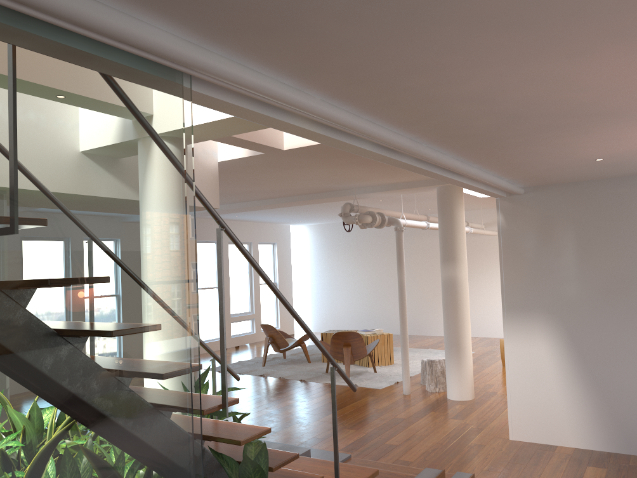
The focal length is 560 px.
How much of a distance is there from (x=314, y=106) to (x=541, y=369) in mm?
3986

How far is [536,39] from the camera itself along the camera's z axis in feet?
5.62

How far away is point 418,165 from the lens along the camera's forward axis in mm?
3454

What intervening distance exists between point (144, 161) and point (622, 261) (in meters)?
4.48

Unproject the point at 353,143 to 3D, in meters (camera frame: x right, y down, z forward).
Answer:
(0.17, -0.47, 2.74)

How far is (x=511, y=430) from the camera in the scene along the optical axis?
525 cm

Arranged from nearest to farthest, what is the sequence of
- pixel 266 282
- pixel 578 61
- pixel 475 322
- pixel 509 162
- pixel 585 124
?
pixel 578 61
pixel 266 282
pixel 585 124
pixel 509 162
pixel 475 322

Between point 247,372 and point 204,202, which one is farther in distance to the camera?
point 247,372

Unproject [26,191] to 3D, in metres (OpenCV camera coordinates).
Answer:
(-0.65, -0.11, 1.26)

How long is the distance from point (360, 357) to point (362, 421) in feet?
7.60

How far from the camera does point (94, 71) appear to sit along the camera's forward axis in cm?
143

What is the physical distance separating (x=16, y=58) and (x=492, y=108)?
6.21 ft

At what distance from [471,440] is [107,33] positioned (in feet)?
16.3

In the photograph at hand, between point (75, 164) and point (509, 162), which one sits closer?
point (75, 164)

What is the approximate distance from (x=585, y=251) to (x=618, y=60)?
3.37 meters

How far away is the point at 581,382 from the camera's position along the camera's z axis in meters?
4.94

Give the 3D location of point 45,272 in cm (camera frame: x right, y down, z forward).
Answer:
(-62, 8, 129)

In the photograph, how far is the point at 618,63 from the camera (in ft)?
6.40

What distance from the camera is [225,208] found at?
8.71 meters

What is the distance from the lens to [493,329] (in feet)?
40.1

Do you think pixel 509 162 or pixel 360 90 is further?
pixel 509 162

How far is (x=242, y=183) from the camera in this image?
6.63m

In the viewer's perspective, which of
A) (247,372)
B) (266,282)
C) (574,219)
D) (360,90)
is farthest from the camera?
(247,372)
